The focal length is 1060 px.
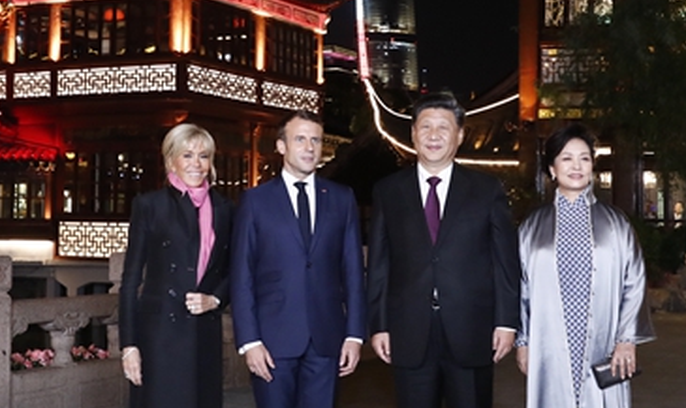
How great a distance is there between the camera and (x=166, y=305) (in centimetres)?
415

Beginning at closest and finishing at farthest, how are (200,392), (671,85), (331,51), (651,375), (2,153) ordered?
(200,392) < (651,375) < (671,85) < (2,153) < (331,51)

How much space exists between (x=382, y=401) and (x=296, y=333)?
456 centimetres

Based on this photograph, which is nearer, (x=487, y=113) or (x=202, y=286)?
(x=202, y=286)

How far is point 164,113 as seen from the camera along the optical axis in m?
20.9

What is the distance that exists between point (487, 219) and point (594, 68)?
53.7 feet

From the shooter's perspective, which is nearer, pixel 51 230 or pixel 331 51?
pixel 51 230

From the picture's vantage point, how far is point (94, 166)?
21836 millimetres

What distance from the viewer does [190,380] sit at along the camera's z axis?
13.5 ft

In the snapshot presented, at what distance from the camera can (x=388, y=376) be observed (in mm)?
9987

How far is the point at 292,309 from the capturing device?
4.11 m

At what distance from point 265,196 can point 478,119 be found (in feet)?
72.7

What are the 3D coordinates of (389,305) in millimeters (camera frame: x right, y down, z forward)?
(186, 401, 4162)

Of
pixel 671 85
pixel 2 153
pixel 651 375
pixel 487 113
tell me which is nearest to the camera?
pixel 651 375

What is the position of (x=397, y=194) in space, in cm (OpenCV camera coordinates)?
(22, -4, 421)

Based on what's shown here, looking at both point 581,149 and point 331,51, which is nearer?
point 581,149

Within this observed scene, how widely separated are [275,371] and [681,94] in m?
14.8

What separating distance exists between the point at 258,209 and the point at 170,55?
55.6ft

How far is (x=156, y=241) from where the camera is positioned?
419cm

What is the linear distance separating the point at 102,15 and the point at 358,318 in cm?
1846

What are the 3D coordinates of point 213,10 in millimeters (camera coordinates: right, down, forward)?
(-2626, -3923, 21667)

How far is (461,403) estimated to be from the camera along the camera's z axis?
4.09m

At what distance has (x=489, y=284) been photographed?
13.5ft
